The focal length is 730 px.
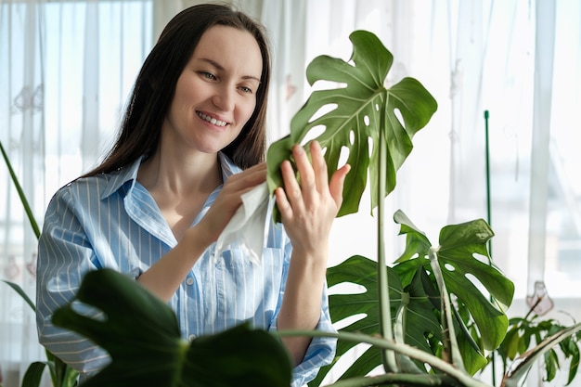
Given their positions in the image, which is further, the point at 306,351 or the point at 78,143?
the point at 78,143

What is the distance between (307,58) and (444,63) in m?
0.46

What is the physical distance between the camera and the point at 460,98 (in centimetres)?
240

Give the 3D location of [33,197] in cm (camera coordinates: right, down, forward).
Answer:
(-94, 1, 268)

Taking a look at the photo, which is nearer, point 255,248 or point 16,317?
point 255,248

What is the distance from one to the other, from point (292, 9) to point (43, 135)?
3.36 ft

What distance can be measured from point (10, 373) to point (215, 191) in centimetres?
183

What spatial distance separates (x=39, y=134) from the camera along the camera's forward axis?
2701 millimetres

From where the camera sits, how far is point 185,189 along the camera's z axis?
127 centimetres

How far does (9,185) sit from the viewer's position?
2.71 metres

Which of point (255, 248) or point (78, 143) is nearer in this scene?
point (255, 248)

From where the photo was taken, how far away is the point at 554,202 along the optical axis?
237cm

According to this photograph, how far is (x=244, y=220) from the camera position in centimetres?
74

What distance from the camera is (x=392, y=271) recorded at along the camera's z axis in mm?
1154

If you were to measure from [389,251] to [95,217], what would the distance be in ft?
4.70

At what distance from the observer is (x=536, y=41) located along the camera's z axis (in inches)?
92.0

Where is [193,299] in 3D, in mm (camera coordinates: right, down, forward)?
(-156, 171, 1175)

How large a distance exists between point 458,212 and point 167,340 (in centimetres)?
200

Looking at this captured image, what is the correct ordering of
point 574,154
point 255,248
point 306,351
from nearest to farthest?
point 255,248 → point 306,351 → point 574,154

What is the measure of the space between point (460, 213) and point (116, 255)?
1.51 metres

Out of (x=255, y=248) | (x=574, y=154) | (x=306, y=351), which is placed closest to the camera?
(x=255, y=248)

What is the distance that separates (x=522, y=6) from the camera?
2.37 meters

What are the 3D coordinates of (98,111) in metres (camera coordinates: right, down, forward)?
(-0.71, -0.30, 2.68)
